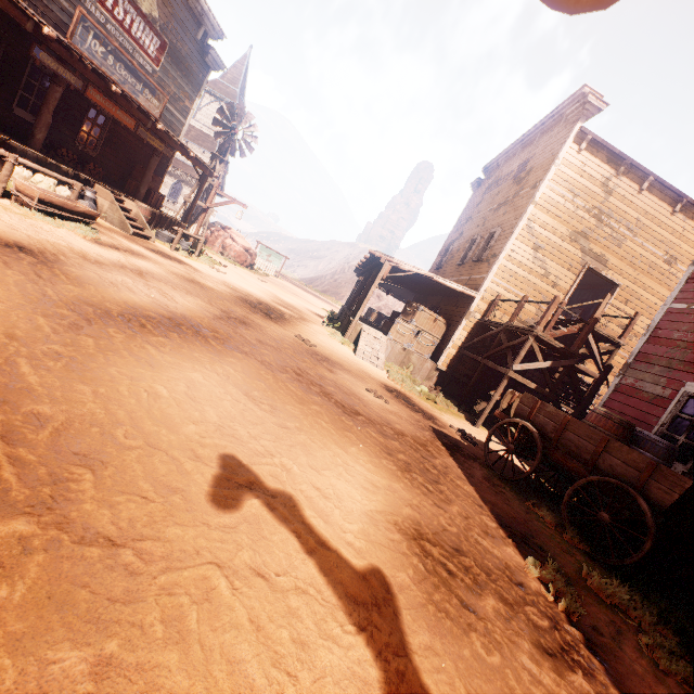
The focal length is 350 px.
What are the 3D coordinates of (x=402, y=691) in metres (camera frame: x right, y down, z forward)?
(0.28, 1.73, 1.74)

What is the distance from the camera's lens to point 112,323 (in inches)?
162

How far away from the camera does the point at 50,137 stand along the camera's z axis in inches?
440

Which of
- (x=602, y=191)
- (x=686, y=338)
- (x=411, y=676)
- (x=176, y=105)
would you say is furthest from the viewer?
(x=176, y=105)

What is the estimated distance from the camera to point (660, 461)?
18.0ft

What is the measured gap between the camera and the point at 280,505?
2580 millimetres

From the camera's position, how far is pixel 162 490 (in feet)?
7.06

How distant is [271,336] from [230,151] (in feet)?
58.0

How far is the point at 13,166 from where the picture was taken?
7.03 meters

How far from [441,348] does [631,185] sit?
9427 millimetres

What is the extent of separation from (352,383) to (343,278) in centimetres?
5635

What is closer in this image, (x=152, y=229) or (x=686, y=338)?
(x=686, y=338)

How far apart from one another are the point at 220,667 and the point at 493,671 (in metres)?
1.75

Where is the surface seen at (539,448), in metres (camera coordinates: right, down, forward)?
(3.40, 1.79, 6.12)

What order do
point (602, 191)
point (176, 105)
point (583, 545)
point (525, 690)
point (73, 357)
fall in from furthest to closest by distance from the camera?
point (176, 105)
point (602, 191)
point (583, 545)
point (73, 357)
point (525, 690)

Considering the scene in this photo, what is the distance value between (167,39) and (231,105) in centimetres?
684

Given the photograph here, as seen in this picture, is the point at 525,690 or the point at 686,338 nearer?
the point at 525,690

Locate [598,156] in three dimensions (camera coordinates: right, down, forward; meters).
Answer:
(9.47, -7.18, 13.09)

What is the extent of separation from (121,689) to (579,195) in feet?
55.7

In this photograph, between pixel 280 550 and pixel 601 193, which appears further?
pixel 601 193

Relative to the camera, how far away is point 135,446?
2.40 m

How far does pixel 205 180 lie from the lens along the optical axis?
16.1 metres

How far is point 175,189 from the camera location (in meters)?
36.5
